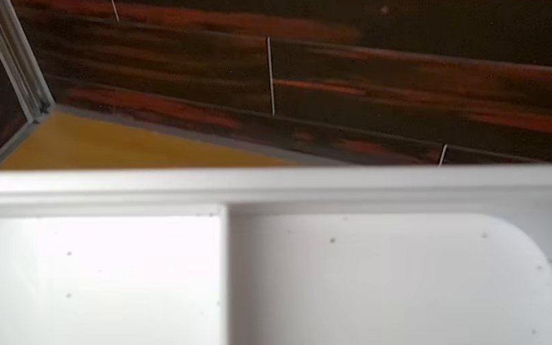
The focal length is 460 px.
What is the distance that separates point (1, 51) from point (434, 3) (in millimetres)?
661

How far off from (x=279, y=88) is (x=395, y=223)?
0.516 m

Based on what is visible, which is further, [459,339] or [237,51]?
[237,51]

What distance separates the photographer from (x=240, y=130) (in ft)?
2.246

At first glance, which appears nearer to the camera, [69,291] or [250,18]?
[69,291]

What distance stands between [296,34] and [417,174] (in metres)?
0.498

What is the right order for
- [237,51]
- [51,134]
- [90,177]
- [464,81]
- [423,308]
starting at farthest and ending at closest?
[51,134] → [237,51] → [464,81] → [423,308] → [90,177]

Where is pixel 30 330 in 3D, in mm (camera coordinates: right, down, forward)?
(-56, 33, 93)

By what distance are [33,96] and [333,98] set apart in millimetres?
544

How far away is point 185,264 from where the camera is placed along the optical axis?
0.330 feet

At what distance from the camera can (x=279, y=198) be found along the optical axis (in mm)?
86

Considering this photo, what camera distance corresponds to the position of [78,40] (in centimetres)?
68.6

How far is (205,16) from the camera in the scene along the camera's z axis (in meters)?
0.586

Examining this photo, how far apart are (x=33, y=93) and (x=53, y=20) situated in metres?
0.163

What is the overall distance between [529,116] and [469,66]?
0.083m

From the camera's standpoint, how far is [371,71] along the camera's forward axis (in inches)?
21.95

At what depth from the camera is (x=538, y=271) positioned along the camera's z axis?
111 millimetres

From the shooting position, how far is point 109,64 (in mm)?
696

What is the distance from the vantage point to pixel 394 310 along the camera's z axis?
108mm

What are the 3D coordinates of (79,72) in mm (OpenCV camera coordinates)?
(-323, -152, 727)

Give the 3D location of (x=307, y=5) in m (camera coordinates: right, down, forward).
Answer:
(0.030, -0.169, 0.533)

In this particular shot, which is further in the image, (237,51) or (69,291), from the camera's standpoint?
(237,51)

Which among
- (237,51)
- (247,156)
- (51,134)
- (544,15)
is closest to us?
(544,15)
